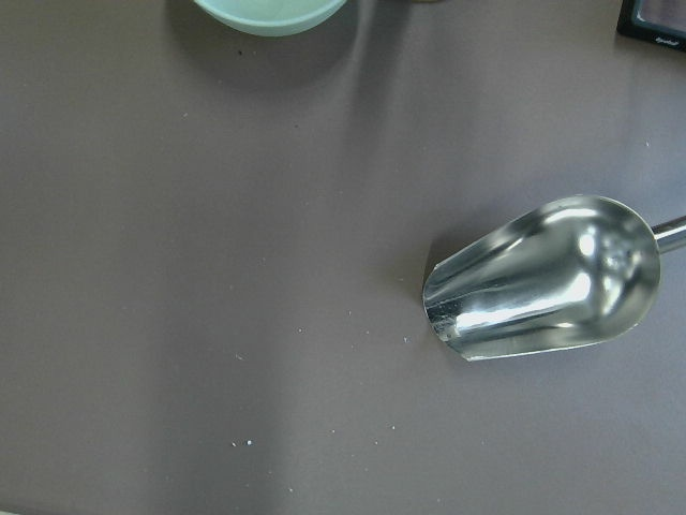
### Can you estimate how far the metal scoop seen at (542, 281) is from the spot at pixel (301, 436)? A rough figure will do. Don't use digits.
Twenty centimetres

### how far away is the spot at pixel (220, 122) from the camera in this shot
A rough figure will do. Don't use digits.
Thirty-five centimetres

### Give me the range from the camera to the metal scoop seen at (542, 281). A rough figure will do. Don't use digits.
Thirty-three centimetres

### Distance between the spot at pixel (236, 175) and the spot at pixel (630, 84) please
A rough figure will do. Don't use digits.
Twenty-nine centimetres

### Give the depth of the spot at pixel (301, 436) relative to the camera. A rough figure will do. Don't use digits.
Thirty-five centimetres

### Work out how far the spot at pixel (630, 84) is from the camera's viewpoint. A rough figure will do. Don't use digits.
Thirty-six centimetres

